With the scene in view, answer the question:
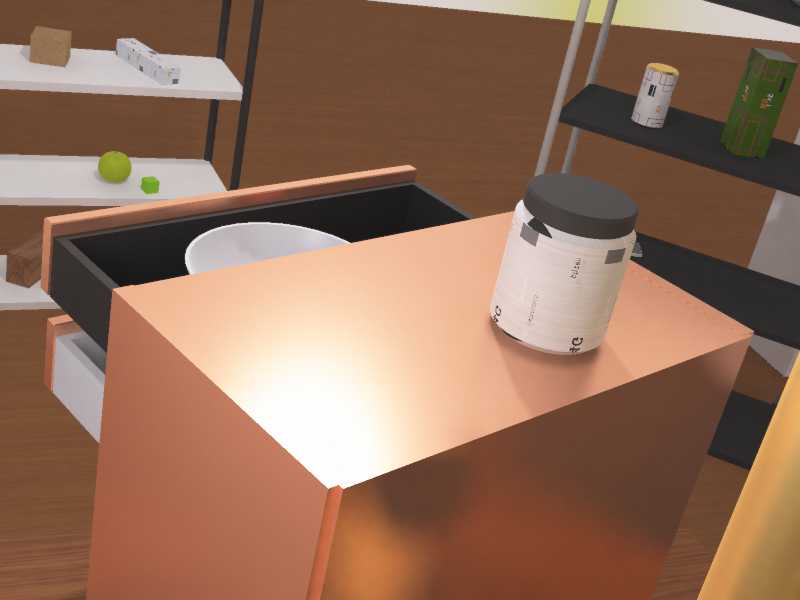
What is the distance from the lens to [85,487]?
2.02 meters

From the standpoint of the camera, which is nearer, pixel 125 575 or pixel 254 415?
pixel 254 415

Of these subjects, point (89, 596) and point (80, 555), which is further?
point (80, 555)

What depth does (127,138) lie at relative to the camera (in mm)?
3442

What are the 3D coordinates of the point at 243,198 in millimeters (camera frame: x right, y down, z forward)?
(-133, -86, 978)

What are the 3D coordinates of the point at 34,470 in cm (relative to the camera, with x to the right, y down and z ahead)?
(-64.5, 30.1, 203.7)

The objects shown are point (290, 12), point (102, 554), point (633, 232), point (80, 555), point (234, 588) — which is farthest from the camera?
point (290, 12)

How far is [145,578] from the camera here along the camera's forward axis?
0.80 meters

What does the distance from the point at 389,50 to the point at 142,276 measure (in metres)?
4.01

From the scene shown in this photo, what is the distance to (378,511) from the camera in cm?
65.5

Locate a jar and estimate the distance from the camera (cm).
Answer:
[564,263], 76.1 cm

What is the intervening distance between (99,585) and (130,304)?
24.5cm

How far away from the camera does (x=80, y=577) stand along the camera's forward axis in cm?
99.6

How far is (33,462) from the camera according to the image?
2.06m

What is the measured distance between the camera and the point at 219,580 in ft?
2.38

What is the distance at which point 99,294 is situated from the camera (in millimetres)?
831

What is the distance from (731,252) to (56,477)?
2.28 m

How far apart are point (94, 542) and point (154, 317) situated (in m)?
0.22
